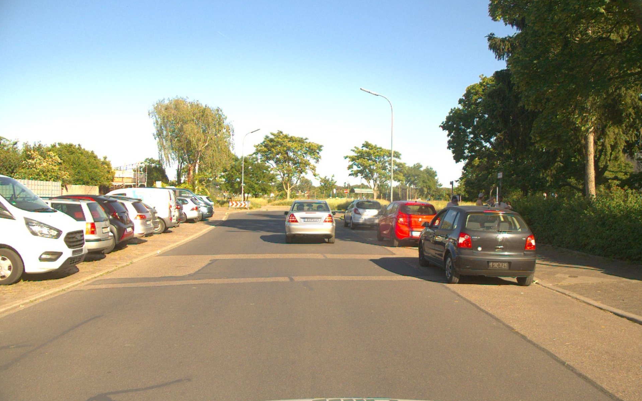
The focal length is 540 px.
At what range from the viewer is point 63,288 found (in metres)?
9.93

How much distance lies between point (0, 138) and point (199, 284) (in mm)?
26556

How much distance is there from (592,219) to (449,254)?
6194mm

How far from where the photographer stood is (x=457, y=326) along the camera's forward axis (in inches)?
268

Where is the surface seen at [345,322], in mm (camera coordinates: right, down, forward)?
(312, 1493, 6951)

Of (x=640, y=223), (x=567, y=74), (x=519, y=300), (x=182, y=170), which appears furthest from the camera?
(x=182, y=170)

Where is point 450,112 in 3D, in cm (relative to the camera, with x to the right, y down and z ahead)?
(1249, -815, 5224)

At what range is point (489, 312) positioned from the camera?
305 inches

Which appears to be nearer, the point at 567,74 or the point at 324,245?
the point at 567,74

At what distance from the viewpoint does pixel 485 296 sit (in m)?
9.10

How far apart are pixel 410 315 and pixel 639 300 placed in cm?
431

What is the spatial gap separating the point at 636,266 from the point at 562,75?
5425 millimetres

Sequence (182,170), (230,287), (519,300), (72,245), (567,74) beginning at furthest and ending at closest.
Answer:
(182,170) > (567,74) > (72,245) > (230,287) > (519,300)

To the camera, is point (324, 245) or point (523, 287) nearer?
point (523, 287)

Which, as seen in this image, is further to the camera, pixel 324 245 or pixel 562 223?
pixel 324 245

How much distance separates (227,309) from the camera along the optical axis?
777 cm

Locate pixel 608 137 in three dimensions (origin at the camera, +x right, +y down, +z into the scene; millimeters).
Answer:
(11015, -2299, 20684)

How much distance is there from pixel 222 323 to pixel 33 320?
2622mm

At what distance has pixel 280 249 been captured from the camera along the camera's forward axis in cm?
1688

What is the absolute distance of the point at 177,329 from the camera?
21.7 ft

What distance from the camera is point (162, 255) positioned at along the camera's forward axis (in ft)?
51.1

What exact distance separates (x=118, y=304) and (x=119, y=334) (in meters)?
1.95

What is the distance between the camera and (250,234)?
23.5 m
